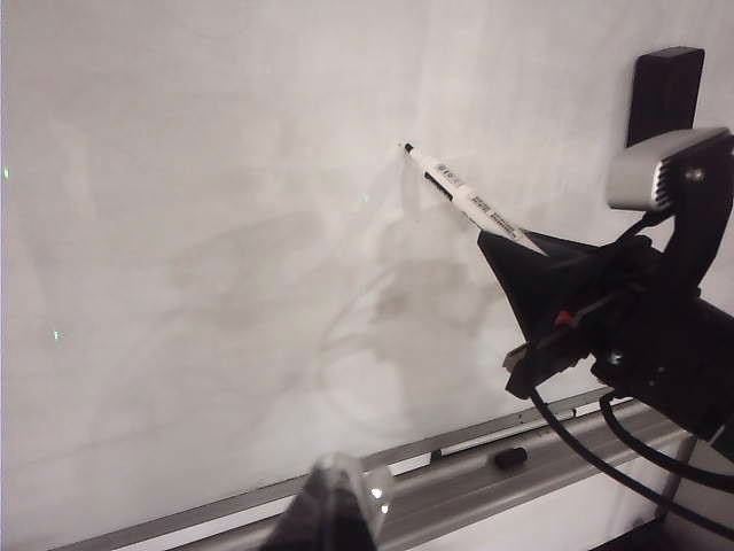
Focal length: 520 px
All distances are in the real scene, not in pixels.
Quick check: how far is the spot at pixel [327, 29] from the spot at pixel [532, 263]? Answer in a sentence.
The spot at pixel [327, 29] and the spot at pixel [532, 263] sit about 0.183 meters from each other.

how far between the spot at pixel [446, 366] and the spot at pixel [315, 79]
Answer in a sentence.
Between the spot at pixel [446, 366] and the spot at pixel [315, 79], the distance is 0.282 meters.

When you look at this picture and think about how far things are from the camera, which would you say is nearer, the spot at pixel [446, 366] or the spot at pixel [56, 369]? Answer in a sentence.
Looking at the spot at pixel [446, 366] and the spot at pixel [56, 369], what sits nearer the lens is the spot at pixel [56, 369].

